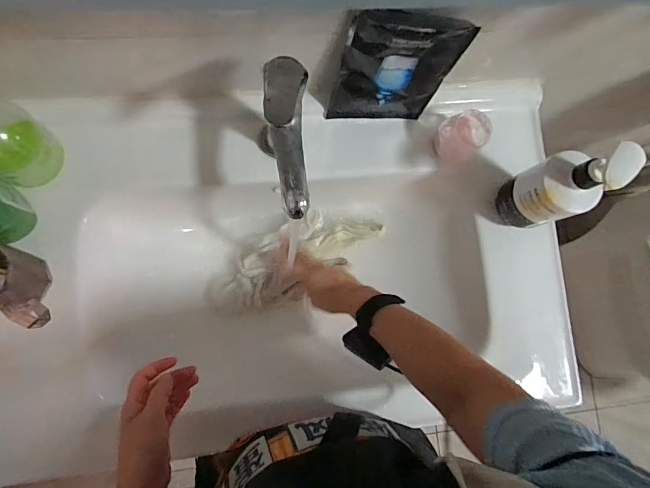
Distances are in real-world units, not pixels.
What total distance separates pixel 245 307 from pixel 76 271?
24.9 cm

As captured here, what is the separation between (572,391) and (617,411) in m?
1.193

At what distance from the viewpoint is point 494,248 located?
2.158ft

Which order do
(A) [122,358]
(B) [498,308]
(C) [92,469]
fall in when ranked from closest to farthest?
(C) [92,469] → (A) [122,358] → (B) [498,308]

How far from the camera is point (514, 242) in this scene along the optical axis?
2.072ft

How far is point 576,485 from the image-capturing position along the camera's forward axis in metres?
0.240

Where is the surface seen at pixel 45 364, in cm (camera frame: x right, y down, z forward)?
(-35.0, 15.0, 46.0)

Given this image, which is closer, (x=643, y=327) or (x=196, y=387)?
(x=196, y=387)

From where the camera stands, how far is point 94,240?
51.3 centimetres

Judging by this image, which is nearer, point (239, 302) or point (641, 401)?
point (239, 302)

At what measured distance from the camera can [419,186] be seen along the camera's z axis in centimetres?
61.3

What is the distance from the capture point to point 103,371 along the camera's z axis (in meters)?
0.502

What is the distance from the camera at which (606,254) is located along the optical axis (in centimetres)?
121.2

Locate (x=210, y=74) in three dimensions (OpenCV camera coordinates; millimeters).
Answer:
(-141, -205, 480)

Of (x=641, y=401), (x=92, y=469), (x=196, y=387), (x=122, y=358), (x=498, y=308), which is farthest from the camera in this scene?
(x=641, y=401)

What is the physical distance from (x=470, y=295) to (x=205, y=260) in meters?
0.410

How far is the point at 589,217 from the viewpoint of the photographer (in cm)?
142.6

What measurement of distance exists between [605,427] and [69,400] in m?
1.728

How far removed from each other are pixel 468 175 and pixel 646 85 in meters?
0.339

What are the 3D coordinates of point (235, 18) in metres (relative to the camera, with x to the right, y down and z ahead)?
(-0.102, -0.251, 0.448)

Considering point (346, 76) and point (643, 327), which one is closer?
point (346, 76)

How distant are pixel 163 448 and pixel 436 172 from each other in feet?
1.632

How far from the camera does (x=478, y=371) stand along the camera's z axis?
40.2 cm
